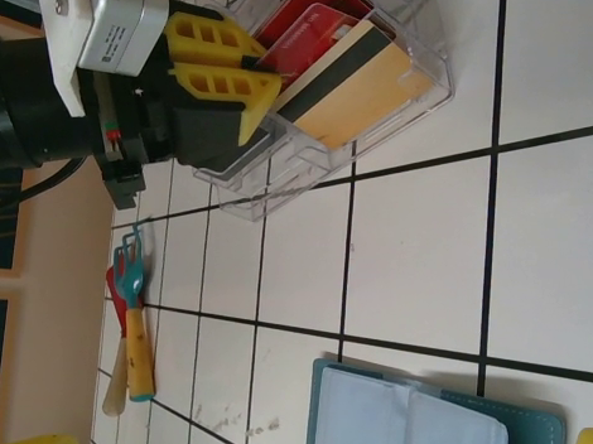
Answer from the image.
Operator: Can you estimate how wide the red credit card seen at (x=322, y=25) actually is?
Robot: 2.1 centimeters
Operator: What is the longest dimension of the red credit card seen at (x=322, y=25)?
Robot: 4.6 centimeters
